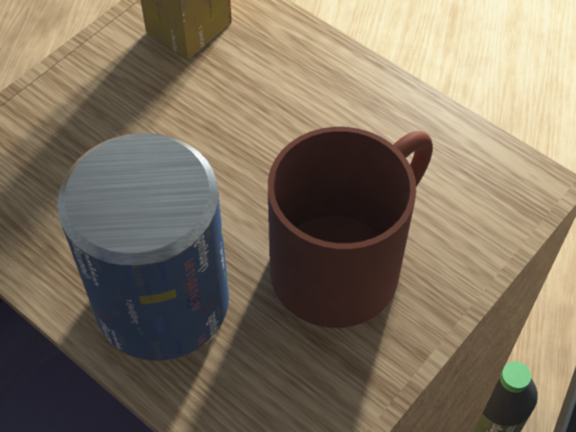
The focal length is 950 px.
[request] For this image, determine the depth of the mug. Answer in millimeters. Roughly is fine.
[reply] 546
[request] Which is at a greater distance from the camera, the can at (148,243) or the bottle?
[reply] bottle
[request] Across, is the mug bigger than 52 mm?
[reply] Yep
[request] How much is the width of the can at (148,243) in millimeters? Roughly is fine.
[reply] 72
